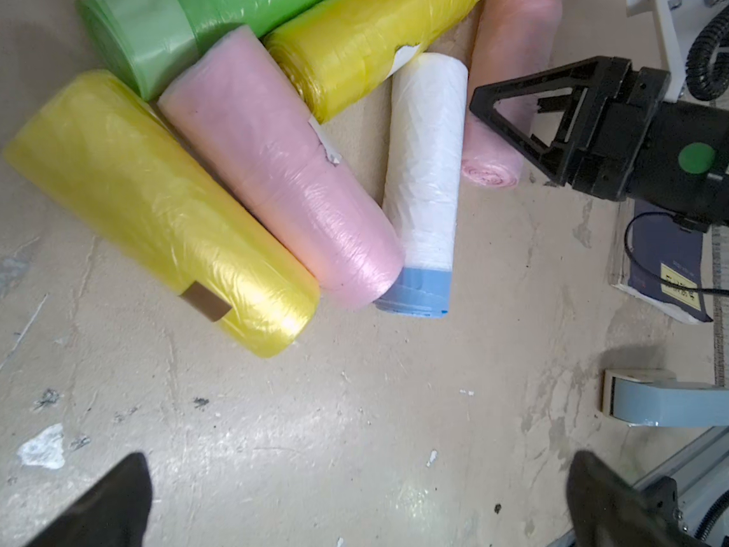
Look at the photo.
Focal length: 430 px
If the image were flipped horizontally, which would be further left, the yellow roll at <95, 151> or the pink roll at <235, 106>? the pink roll
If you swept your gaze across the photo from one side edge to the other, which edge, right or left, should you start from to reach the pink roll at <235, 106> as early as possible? left
